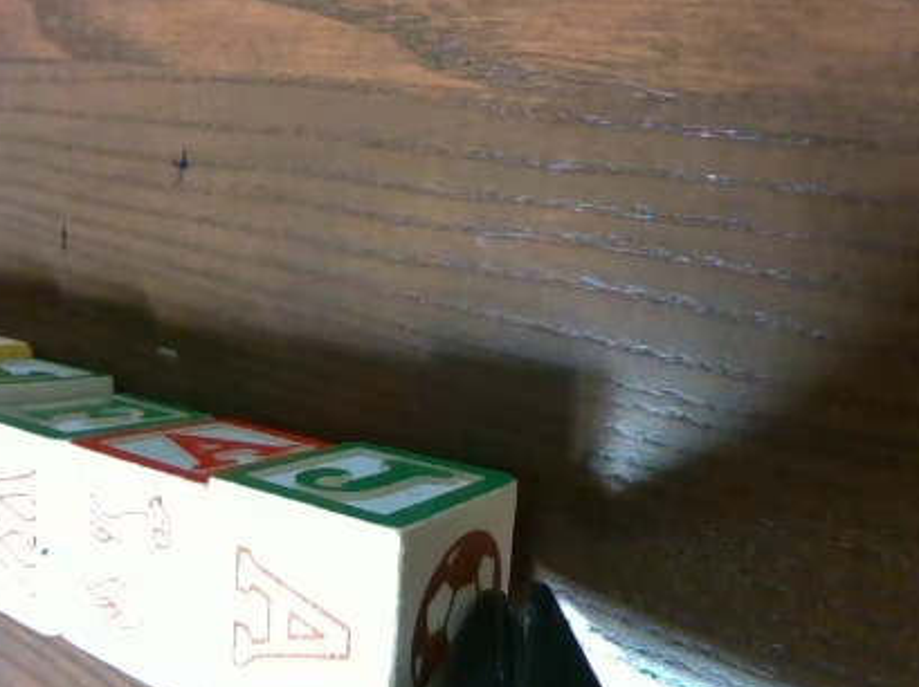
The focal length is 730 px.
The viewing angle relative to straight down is 30°.
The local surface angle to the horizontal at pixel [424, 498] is 90°.
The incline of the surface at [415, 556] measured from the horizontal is 88°.
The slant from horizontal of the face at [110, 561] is 1°.
